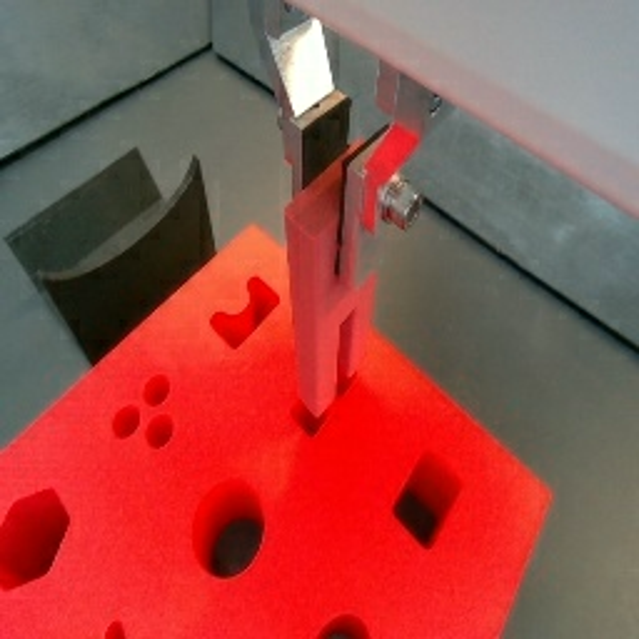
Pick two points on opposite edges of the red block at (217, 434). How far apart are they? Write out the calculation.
Physical size: about 25.3 cm
Edges: (23, 434), (487, 434)
Size in pixels = 487 - 23 = 464 px
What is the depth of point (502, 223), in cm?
34.1
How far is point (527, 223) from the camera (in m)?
0.331
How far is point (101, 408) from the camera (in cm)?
21.7
